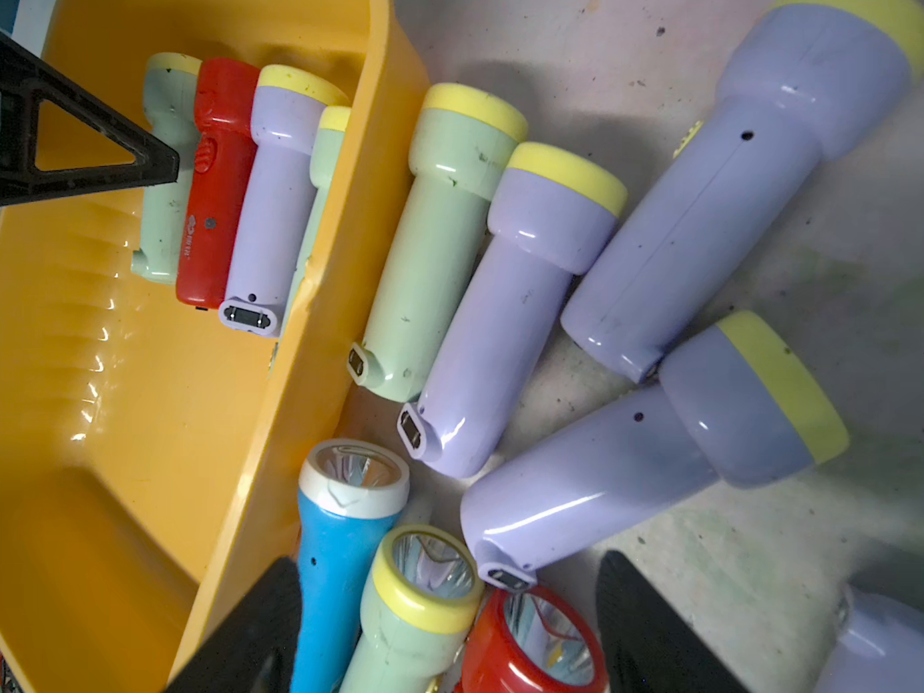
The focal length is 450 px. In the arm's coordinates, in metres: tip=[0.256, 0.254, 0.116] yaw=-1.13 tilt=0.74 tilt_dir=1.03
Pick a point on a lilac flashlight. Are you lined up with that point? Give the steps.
Lilac flashlight: pixel (561, 199)
Spot straight below the gripper: (530, 497)
Gap right in the picture ~ 0.016 m
Gap up in the picture ~ 0.095 m
Picture right, in the arm's axes = (cos(yaw), sin(yaw)) = (cos(-1.13), sin(-1.13)) = (0.427, -0.904)
Picture up, in the arm's axes = (-sin(yaw), cos(yaw)) = (0.904, 0.427)
Move = gap right * picture right + gap up * picture up = 0.016 * (0.427, -0.904) + 0.095 * (0.904, 0.427) = (0.093, 0.026) m
Target = tip + move = (0.256, 0.254) + (0.093, 0.026) = (0.349, 0.280) m
Distance to move = sqrt(0.093**2 + 0.026**2) = 0.097 m
Lined up (within 0.02 m)? 0.097 >= 0.02, so no
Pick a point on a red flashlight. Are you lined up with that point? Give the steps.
Red flashlight: pixel (227, 77)
Spot straight below the gripper: (530, 497)
Gap right in the picture ~ -0.142 m
Gap up in the picture ~ 0.177 m
Picture right, in the arm's axes = (cos(yaw), sin(yaw)) = (cos(-1.13), sin(-1.13)) = (0.427, -0.904)
Picture up, in the arm's axes = (-sin(yaw), cos(yaw)) = (0.904, 0.427)
Move = gap right * picture right + gap up * picture up = -0.142 * (0.427, -0.904) + 0.177 * (0.904, 0.427) = (0.099, 0.204) m
Target = tip + move = (0.256, 0.254) + (0.099, 0.204) = (0.355, 0.458) m
Distance to move = sqrt(0.099**2 + 0.204**2) = 0.227 m
Lined up (within 0.02 m)? 0.227 >= 0.02, so no
